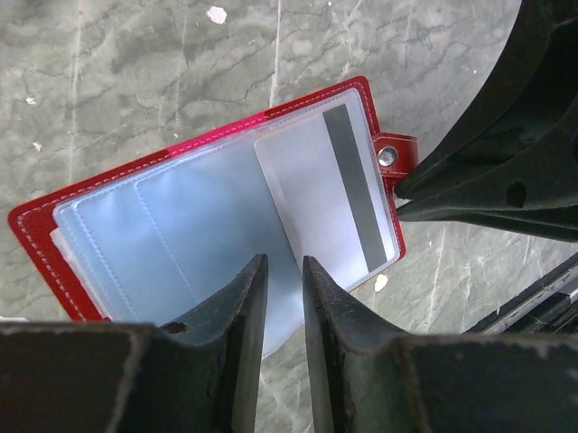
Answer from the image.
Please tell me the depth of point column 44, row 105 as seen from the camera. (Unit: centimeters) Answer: 12.1 centimeters or so.
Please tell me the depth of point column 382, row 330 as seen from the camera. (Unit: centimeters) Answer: 7.1 centimeters or so.
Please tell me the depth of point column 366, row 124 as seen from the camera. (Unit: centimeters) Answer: 16.8 centimeters or so.
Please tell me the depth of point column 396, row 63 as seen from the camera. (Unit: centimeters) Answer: 18.6 centimeters or so.
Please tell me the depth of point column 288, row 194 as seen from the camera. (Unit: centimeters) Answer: 15.6 centimeters or so.
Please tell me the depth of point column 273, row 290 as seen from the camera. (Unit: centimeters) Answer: 16.2 centimeters or so.
